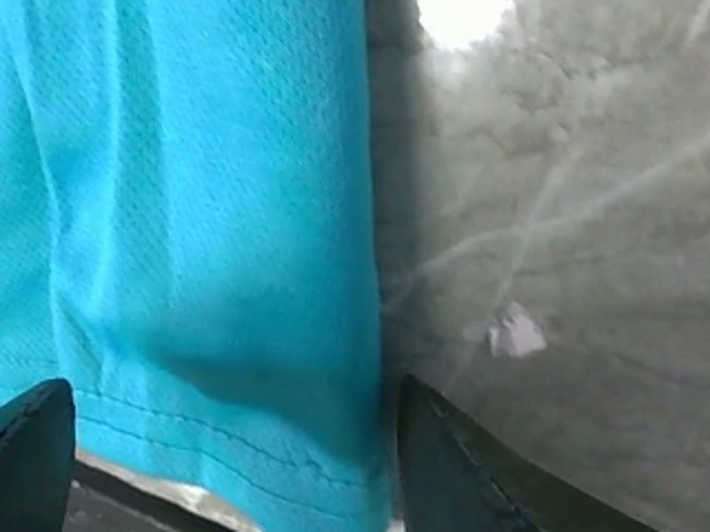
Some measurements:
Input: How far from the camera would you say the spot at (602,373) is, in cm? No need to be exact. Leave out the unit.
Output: 13
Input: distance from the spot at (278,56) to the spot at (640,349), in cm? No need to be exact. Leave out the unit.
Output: 6
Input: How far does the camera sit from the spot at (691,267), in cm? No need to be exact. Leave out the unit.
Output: 12
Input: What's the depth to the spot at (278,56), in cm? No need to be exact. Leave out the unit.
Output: 12
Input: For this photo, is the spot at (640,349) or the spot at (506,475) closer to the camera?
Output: spot at (506,475)
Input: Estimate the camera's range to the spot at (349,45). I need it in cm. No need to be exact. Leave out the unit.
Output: 12
